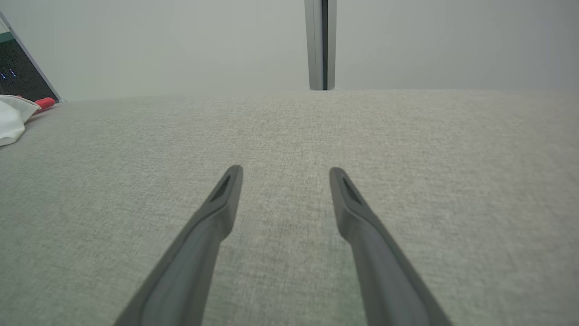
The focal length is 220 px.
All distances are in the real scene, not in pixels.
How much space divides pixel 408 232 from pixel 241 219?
8.8 centimetres

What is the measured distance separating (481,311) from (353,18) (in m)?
0.528

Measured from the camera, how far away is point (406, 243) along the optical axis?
4.11 inches

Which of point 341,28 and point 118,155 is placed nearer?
point 118,155

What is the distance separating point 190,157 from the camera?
0.179 metres

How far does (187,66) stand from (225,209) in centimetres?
66.4

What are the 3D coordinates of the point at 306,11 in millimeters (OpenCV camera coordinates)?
(38, -322, 474)

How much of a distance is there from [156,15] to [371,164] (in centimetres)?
67.4

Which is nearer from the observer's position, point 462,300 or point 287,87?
point 462,300

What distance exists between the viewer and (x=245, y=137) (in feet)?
0.640

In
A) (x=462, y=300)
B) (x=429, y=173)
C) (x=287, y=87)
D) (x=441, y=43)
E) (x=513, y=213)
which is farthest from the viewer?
(x=287, y=87)

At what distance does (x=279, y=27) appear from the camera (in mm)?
504

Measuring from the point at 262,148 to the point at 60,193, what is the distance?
0.523 ft

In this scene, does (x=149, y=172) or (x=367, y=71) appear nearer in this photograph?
(x=149, y=172)

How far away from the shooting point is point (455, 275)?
91 millimetres

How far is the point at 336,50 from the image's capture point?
1.677 feet

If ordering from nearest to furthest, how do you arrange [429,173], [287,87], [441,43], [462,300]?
[462,300]
[429,173]
[441,43]
[287,87]

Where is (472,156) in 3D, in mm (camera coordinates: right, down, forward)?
(124, -3, 147)

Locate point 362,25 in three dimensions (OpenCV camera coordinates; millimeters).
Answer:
(157, -287, 465)

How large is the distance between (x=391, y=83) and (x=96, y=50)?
0.870m

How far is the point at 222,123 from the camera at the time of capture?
0.224 m

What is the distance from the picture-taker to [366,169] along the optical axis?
14.7 cm

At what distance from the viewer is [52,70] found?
2.494 ft
